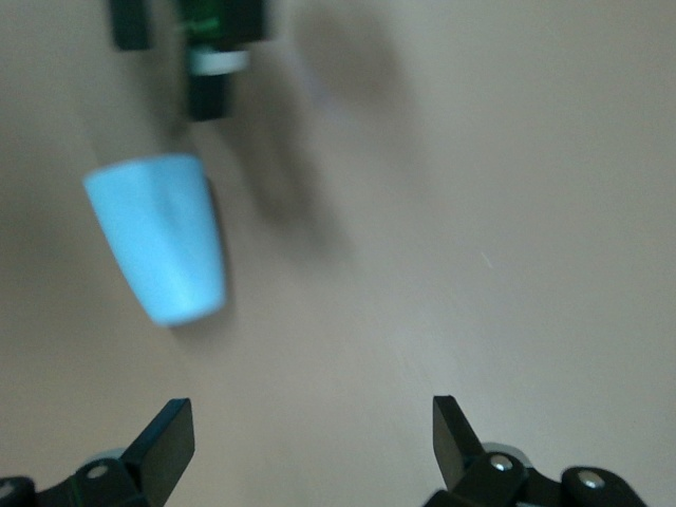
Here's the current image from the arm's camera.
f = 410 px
Compared with the fingertips, the light-blue cup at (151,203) sits off to the side by 105 mm to the left.
Ignoring sideways offset, the light-blue cup is ahead of the fingertips along the approach axis by 98 mm.
